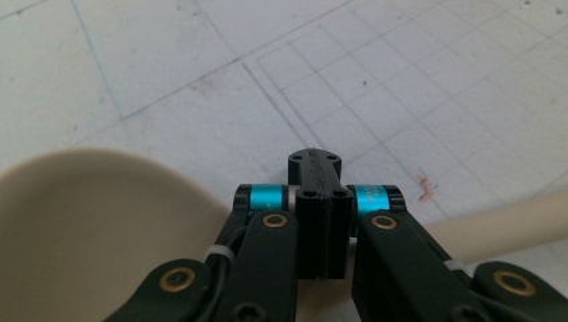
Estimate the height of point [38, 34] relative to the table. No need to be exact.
~0.00 m
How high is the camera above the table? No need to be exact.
~0.10 m
